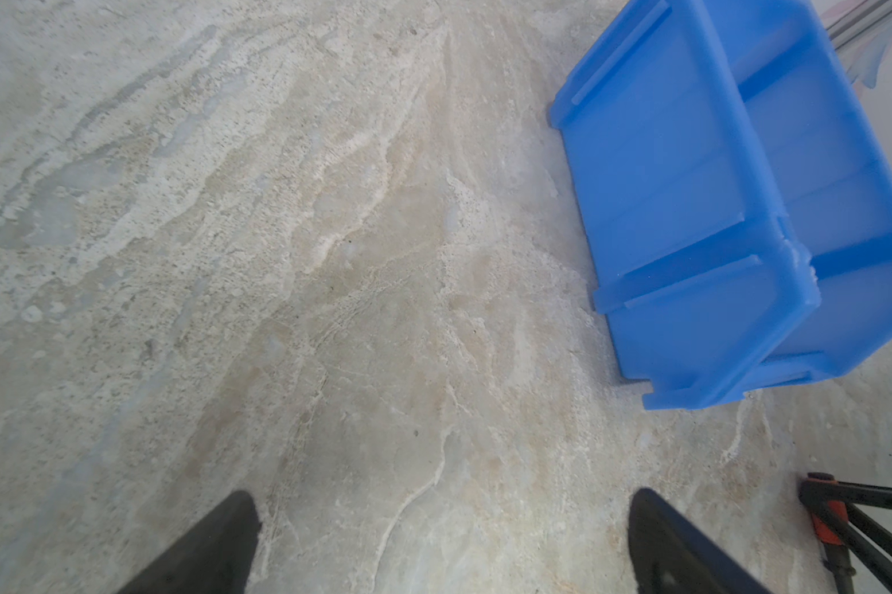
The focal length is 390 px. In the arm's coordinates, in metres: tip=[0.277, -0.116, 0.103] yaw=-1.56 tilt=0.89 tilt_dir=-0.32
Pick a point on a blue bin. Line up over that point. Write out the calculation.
Blue bin: at (763, 260)
Where the gripper would land: (366, 480)
Gap right in the picture ≈ 0.142 m
Gap up in the picture ≈ 0.080 m
Picture right, in the arm's axes = (cos(yaw), sin(yaw)) = (cos(-1.56), sin(-1.56)) = (0.011, -1.000)
Picture up, in the arm's axes = (-sin(yaw), cos(yaw)) = (1.000, 0.011)
Move = gap right * picture right + gap up * picture up = 0.142 * (0.011, -1.000) + 0.080 * (1.000, 0.011) = (0.082, -0.141) m
Target = tip + move = (0.277, -0.116) + (0.082, -0.141) = (0.359, -0.257) m
Distance to move = sqrt(0.082^2 + (-0.141)^2) = 0.163 m
Lined up already (within 0.02 m)? 0.163 >= 0.02, so no
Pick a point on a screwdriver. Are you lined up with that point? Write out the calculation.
Screwdriver: at (836, 563)
Where the gripper would land: (366, 480)
Gap right in the picture ≈ 0.327 m
Gap up in the picture ≈ -0.062 m
Picture right, in the arm's axes = (cos(yaw), sin(yaw)) = (cos(-1.56), sin(-1.56)) = (0.011, -1.000)
Picture up, in the arm's axes = (-sin(yaw), cos(yaw)) = (1.000, 0.011)
Move = gap right * picture right + gap up * picture up = 0.327 * (0.011, -1.000) + (-0.062) * (1.000, 0.011) = (-0.058, -0.328) m
Target = tip + move = (0.277, -0.116) + (-0.058, -0.328) = (0.219, -0.444) m
Distance to move = sqrt((-0.058)^2 + (-0.328)^2) = 0.333 m
Lined up (within 0.02 m)? 0.333 >= 0.02, so no
